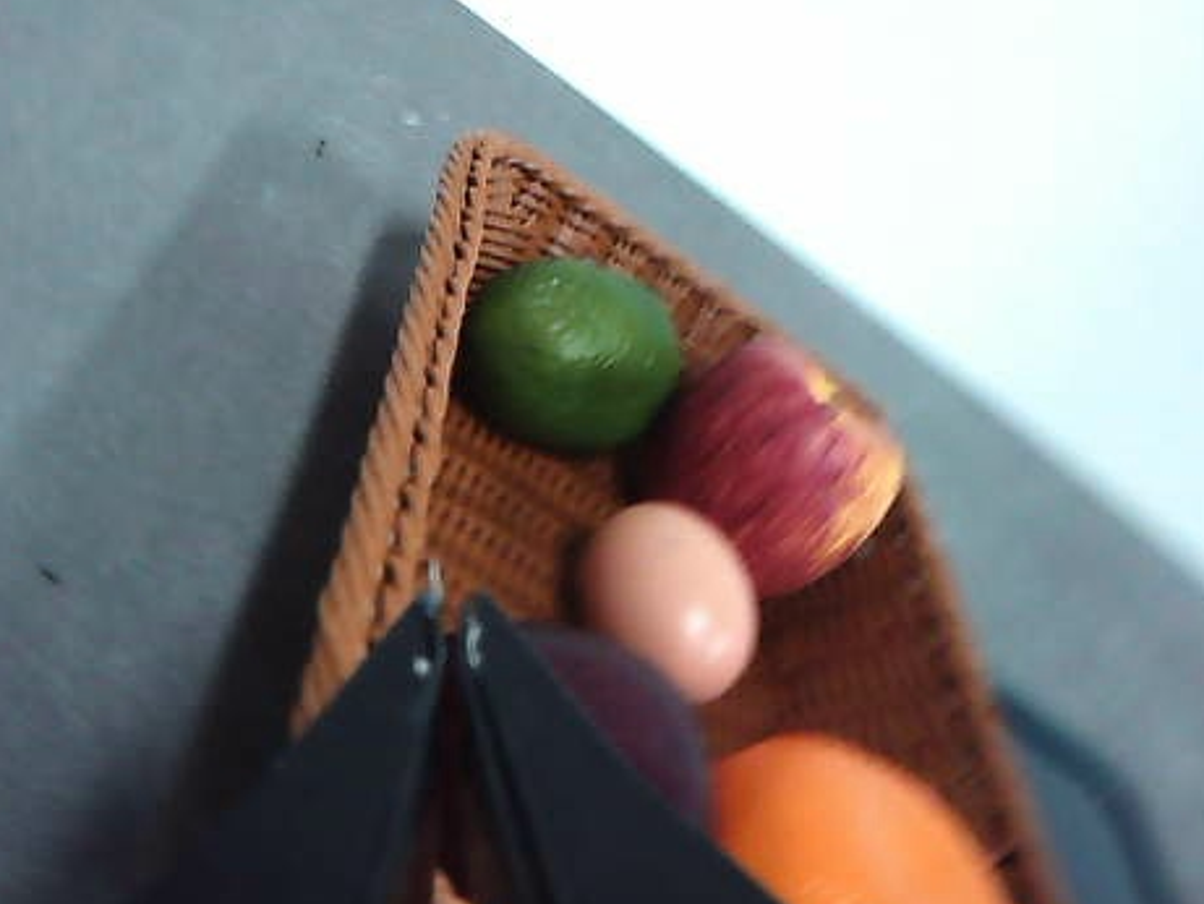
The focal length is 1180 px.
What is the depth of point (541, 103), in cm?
67.3
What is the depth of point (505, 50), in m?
0.71
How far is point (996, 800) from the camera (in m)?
0.30
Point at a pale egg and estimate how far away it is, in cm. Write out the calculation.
Location: (664, 602)
Edges: (596, 536), (753, 649)
Apparent span = √((753 − 596)² + (649 − 536)²) = 193 px
Physical span ≈ 4.9 cm
Distance = focal length × physical span / apparent span = 1180 × 4.9 / 193 = 30.0 cm
